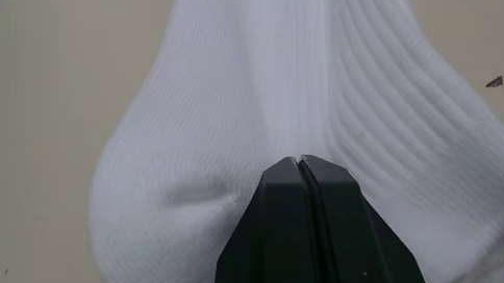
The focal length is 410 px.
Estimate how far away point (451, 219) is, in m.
0.08
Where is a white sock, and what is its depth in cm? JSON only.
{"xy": [295, 53], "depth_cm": 11.9}
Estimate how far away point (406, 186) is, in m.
0.09
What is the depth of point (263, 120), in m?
0.10
